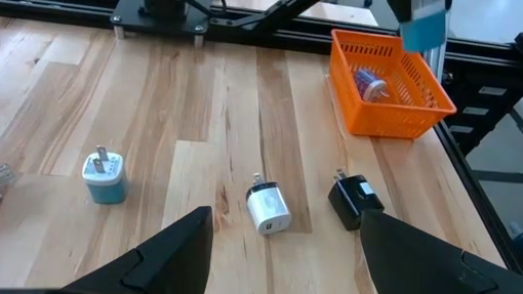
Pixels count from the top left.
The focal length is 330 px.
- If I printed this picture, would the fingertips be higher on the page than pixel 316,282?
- Yes
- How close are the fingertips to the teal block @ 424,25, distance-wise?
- 24.2 cm
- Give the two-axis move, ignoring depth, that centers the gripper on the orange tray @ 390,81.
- Right: 17.5 cm / up: 1.5 cm
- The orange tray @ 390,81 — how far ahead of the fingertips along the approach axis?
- 38.6 cm
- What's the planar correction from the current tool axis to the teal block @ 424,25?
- Right: 12.3 cm / up: 7.5 cm
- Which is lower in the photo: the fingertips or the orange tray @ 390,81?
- The fingertips
